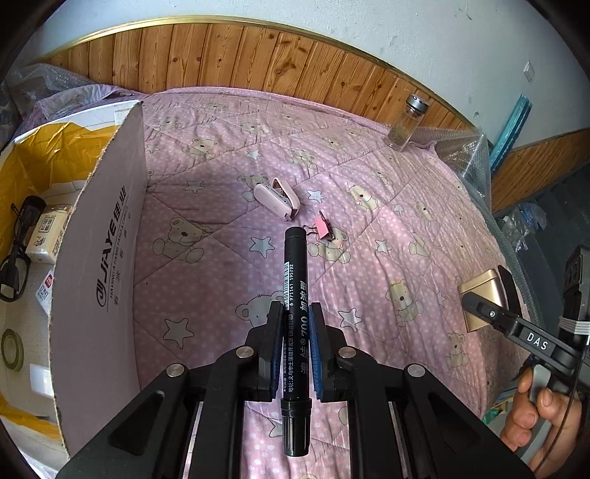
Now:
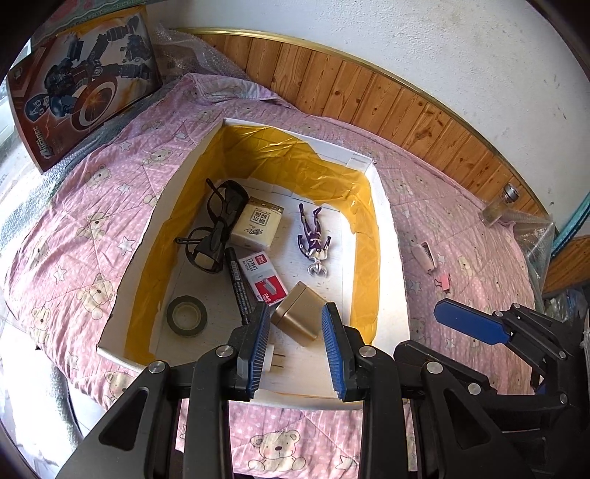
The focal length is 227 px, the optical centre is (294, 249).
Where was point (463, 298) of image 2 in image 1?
[366, 241]
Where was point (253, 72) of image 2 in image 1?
[95, 74]
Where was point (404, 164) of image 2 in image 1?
[266, 106]
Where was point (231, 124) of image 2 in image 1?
[19, 141]
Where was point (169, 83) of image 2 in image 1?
[25, 119]
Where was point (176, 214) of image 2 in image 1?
out of view
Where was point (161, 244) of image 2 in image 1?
out of view
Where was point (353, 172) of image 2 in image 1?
hidden
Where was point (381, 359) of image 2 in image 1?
on the gripper
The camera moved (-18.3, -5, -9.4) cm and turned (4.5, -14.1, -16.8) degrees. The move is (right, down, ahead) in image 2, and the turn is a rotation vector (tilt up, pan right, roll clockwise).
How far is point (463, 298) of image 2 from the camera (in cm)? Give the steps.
In image 1: (366, 241)
Lens distortion: too large to triangulate
Depth by eye ≈ 36.6 cm
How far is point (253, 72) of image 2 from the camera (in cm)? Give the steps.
In image 1: (95, 74)
Lens distortion: too large to triangulate
Depth by eye ≈ 52.9 cm
